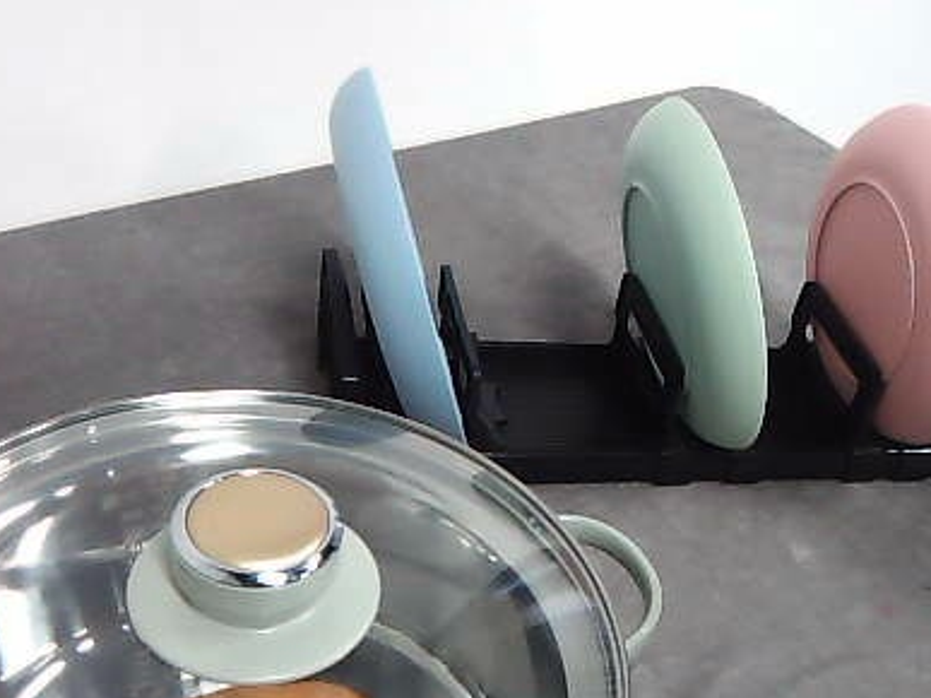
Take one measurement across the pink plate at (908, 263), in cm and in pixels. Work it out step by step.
Physical size: about 19.3 cm
Opposite edges: (904, 107), (904, 441)
Size in the image = 441 - 107 = 334 px
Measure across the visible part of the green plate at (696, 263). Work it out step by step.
Physical size: about 19.6 cm
Opposite edges: (647, 111), (744, 449)
Size in the image = sqrt((744 - 647)^2 + (449 - 111)^2) = 352 px
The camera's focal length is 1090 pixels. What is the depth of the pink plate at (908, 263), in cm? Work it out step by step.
Distance from the camera = focal length * physical size / size in the image = 1090 * 19.3 / 334 = 63.0 cm
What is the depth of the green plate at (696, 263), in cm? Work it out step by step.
Distance from the camera = focal length * physical size / size in the image = 1090 * 19.6 / 352 = 60.7 cm
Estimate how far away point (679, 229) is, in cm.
55.9
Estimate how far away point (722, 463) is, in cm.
66.1
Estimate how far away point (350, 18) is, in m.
0.809
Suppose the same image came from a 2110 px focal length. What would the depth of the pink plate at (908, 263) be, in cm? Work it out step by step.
Distance from the camera = focal length * physical size / size in the image = 2110 * 19.3 / 334 = 121.9 cm
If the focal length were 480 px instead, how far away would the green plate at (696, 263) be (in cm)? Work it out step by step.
Distance from the camera = focal length * physical size / size in the image = 480 * 19.6 / 352 = 26.7 cm
